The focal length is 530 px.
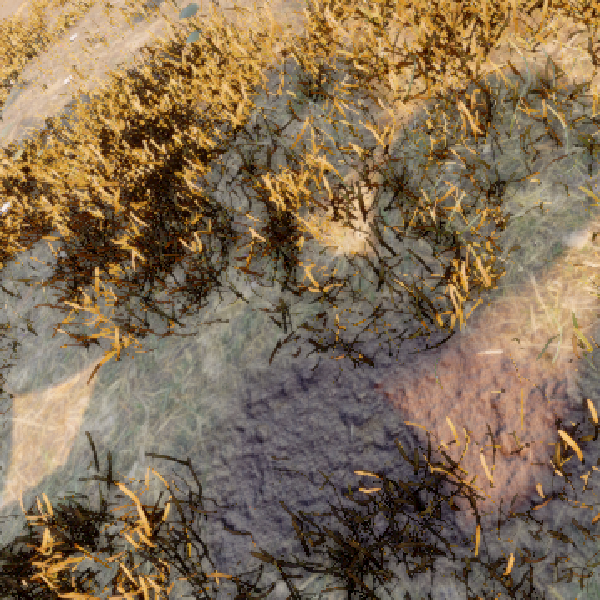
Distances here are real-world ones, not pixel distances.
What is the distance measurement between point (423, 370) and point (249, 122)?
13.0 feet

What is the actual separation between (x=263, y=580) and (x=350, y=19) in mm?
5872

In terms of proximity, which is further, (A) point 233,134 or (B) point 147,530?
(A) point 233,134

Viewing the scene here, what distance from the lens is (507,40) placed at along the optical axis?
14.6 ft

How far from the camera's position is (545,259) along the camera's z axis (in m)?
3.82

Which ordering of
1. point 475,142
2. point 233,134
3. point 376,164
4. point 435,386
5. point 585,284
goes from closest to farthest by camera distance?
1. point 585,284
2. point 435,386
3. point 475,142
4. point 376,164
5. point 233,134

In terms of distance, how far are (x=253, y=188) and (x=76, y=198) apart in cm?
384

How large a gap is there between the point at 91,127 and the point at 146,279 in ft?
12.6

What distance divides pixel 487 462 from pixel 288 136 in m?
4.07

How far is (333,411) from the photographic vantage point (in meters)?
4.53

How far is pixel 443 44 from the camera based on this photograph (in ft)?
16.1

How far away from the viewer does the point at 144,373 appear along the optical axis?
19.4ft

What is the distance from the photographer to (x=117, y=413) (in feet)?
19.3

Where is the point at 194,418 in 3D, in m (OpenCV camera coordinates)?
(-0.93, 1.04, 5.31)

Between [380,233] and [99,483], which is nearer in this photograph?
[380,233]

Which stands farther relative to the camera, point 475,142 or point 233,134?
point 233,134

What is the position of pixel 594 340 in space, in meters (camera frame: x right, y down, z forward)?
(1.89, 0.25, 3.29)

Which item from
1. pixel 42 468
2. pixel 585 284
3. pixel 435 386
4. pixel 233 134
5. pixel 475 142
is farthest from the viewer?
pixel 233 134

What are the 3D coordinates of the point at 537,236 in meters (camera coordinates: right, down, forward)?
(1.90, -0.51, 4.05)

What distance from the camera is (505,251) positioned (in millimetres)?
4161

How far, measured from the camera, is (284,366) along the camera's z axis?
4971 mm

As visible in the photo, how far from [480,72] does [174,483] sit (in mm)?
4576

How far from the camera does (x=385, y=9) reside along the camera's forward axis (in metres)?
5.50
